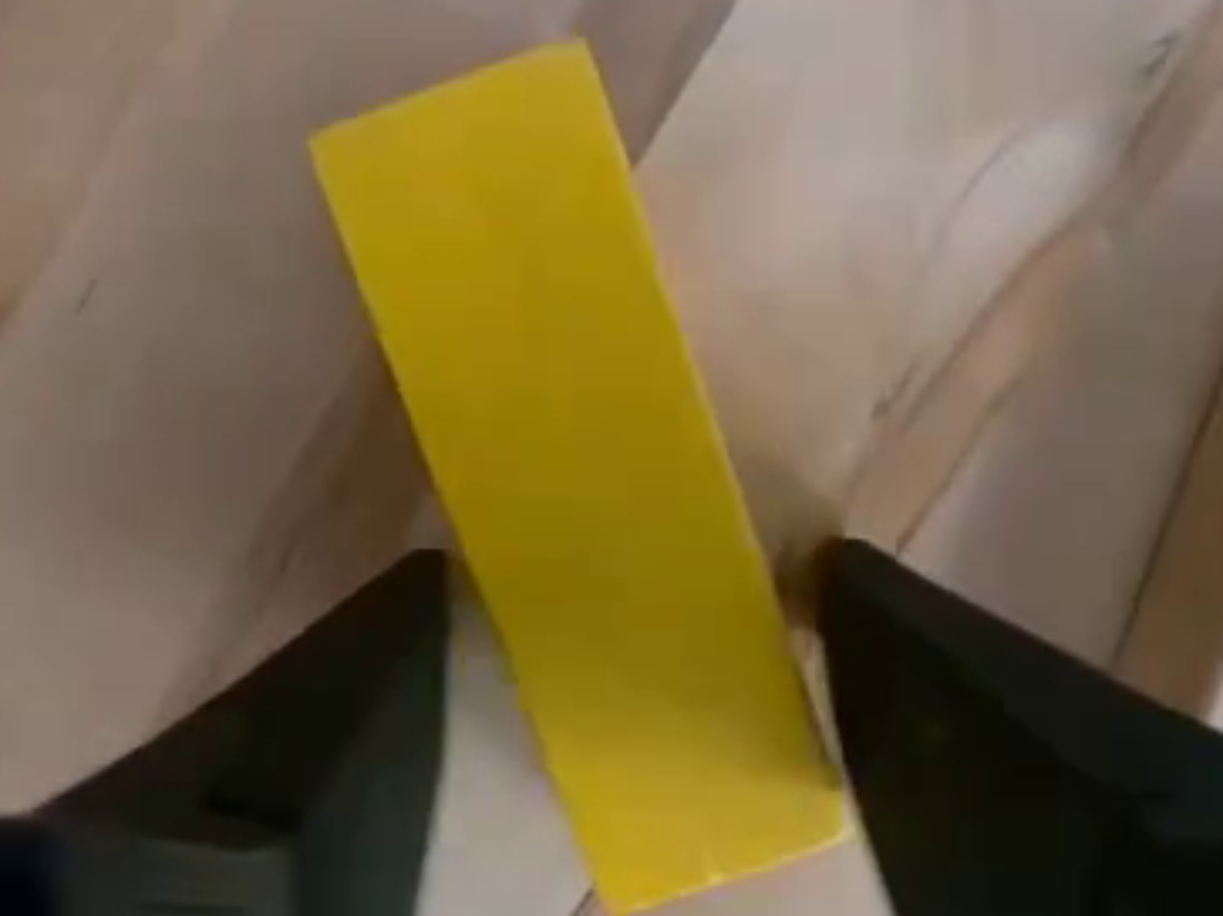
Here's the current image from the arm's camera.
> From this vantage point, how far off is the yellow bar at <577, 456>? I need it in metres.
Roughly 0.092 metres
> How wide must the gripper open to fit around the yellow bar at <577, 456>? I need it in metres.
Roughly 0.024 metres
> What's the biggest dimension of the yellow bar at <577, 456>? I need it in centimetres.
Roughly 7.4 centimetres
